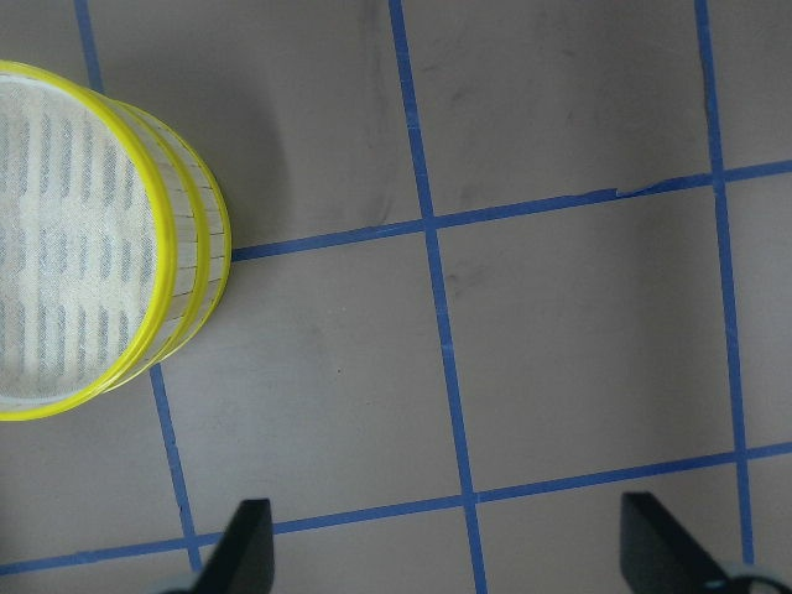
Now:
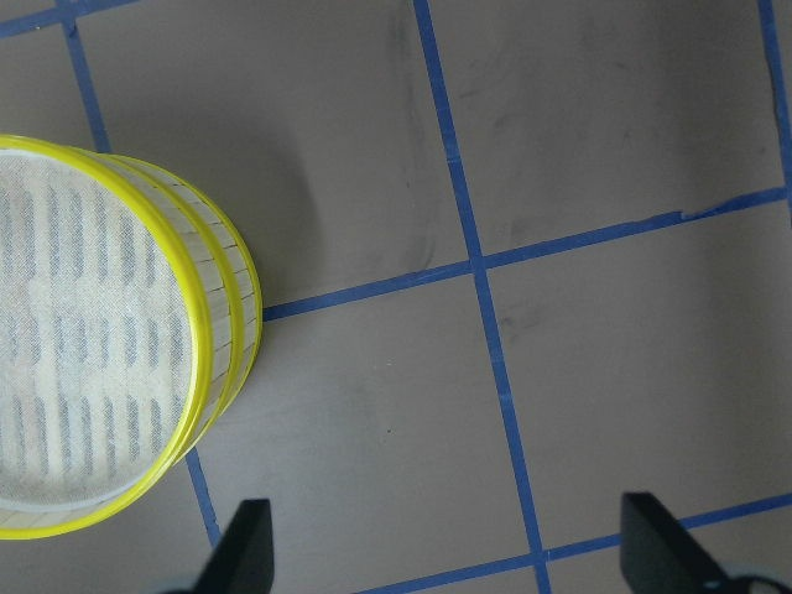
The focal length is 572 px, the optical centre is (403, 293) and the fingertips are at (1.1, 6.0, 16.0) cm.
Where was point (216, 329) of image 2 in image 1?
[181, 249]
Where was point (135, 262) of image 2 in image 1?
[115, 187]
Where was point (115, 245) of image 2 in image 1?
[99, 170]
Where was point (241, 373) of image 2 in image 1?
[207, 303]
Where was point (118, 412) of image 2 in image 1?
[90, 321]
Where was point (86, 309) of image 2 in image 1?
[68, 226]
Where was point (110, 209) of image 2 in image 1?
[97, 138]
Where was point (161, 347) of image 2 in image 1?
[133, 264]
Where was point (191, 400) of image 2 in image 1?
[152, 310]
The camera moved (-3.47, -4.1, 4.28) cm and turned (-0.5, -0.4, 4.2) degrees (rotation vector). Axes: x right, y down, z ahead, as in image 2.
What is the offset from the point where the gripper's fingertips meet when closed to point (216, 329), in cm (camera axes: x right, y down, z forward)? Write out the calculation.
Same point in image 1: (181, 249)
Lens distortion: small
Without the rotation = (181, 249) rotated by (0.5, 0.4, -4.2) degrees = (183, 260)
Shift in y = 260 - 329 = -69 px
Pixels from centre = 260 - 293 = -33 px
Depth = (focal length * move down - pixels from centre * move ahead) / shift = (572 * (-4.1) - (-33) * 4.28) / (-69) = (-2345.2 - (-141.24)) / (-69) = -2203.96 / (-69) = 31.9 cm
Right of the camera = (x - centre x) * depth / focal length = (216 - 403) * 31.9 / 572 = -10.4 cm
Down from the camera = (y - centre y) * depth / focal length = (329 - 293) * 31.9 / 572 = 2.0 cm
From the fingertips = (right, down, depth) - fingertips = (-10.4, 2.0, 31.9) - (1.1, 6.0, 16.0) = (-11.5, -4.0, 15.9) cm
Between the fingers? no
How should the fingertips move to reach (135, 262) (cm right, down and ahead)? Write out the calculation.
Same point in image 1: (115, 187)
Lens distortion: small
Without the rotation = (115, 187) rotated by (0.5, 0.4, -4.2) degrees = (112, 203)
Shift in y = 203 - 262 = -59 px
Pixels from centre = 203 - 293 = -90 px
Depth = (focal length * move down - pixels from centre * move ahead) / shift = (572 * (-4.1) - (-90) * 4.28) / (-59) = (-2345.2 - (-385.2)) / (-59) = -1960 / (-59) = 33.2 cm
Right of the camera = (x - centre x) * depth / focal length = (135 - 403) * 33.2 / 572 = -15.6 cm
Down from the camera = (y - centre y) * depth / focal length = (262 - 293) * 33.2 / 572 = -1.8 cm
From the fingertips = (right, down, depth) - fingertips = (-15.6, -1.8, 33.2) - (1.1, 6.0, 16.0) = (-16.7, -7.8, 17.2) cm
Between the fingers? no
